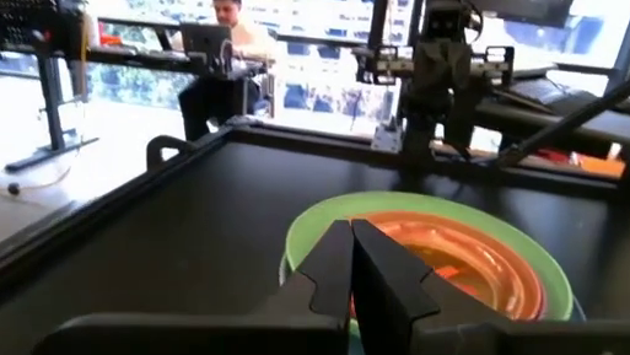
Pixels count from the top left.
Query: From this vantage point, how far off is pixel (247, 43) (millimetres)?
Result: The depth is 2484mm.
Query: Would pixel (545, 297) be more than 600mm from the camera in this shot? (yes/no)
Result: no
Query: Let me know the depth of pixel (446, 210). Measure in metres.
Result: 0.474m, roughly.
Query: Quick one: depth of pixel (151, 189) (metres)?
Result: Around 0.554m.
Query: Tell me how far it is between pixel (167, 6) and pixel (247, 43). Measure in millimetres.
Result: Approximately 1089mm.
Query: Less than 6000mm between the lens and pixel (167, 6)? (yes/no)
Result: yes
